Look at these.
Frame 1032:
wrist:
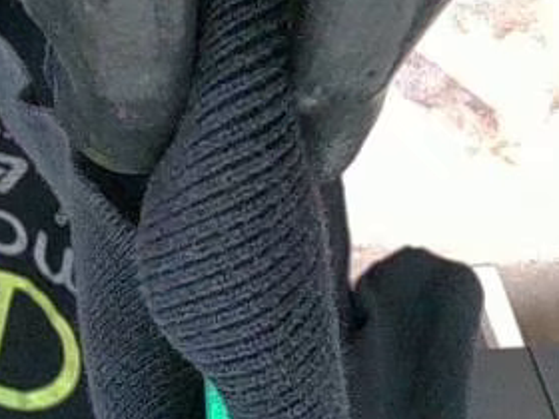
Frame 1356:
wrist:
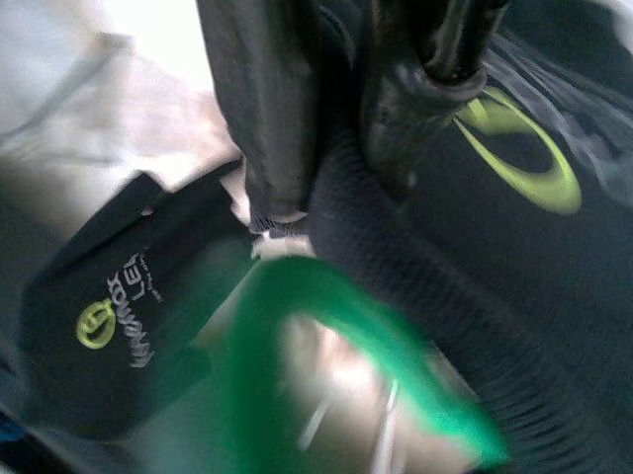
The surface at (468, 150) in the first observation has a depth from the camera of 104.5 cm.
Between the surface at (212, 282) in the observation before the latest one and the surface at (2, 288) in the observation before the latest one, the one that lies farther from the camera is the surface at (2, 288) in the observation before the latest one.
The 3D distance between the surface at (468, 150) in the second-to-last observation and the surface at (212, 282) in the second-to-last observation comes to 101.0 cm.
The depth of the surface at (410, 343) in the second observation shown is 7.1 cm.
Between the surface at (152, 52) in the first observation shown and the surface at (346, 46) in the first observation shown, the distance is 1.6 cm.
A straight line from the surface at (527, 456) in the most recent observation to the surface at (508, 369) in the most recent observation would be 1.8 cm long.
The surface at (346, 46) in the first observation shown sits 6.5 cm from the camera.
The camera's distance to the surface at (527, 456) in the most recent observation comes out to 6.9 cm.
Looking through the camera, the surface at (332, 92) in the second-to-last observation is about 7.0 cm away.
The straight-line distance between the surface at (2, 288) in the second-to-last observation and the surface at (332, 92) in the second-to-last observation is 21.0 cm.
